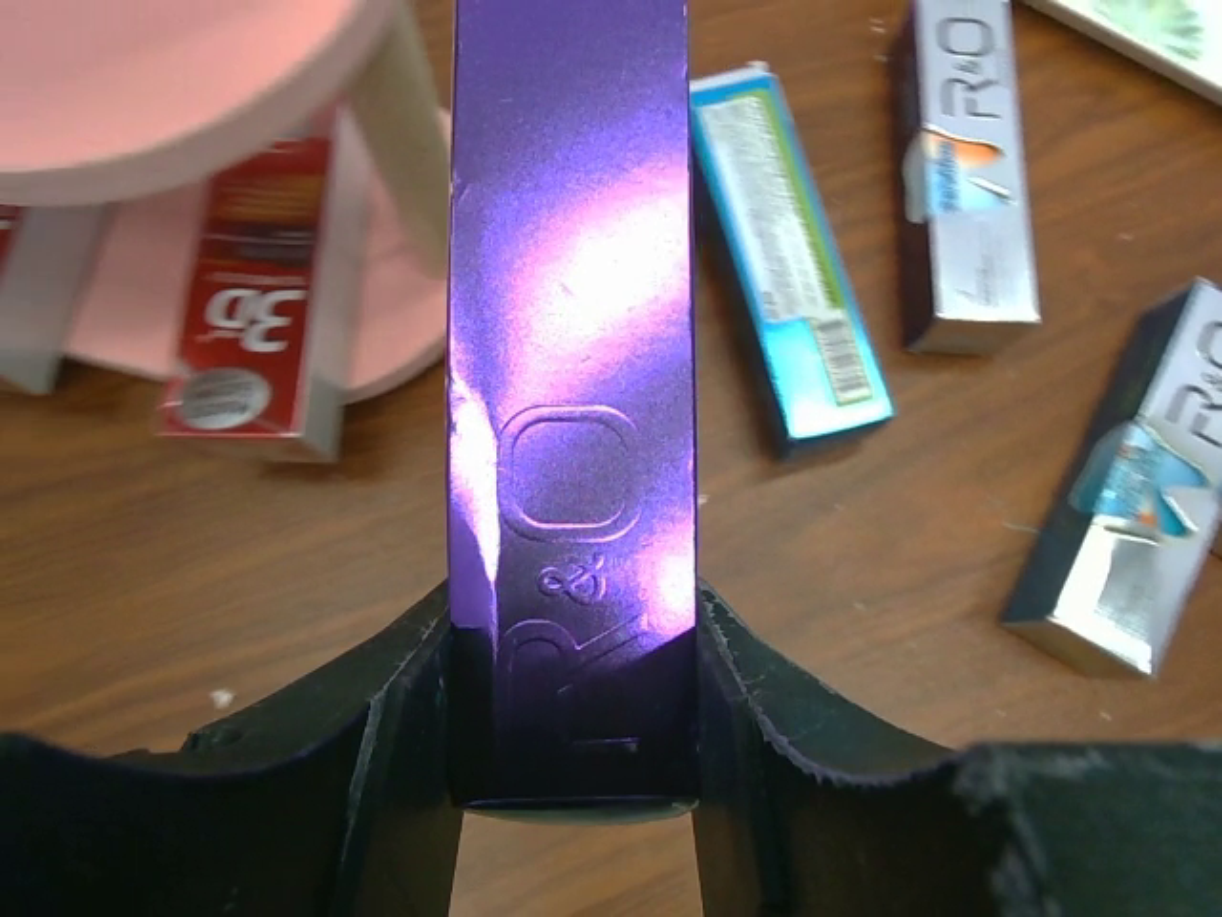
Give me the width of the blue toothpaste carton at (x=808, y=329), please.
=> 4.9 centimeters.
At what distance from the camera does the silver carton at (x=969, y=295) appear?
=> 34.2 centimeters.
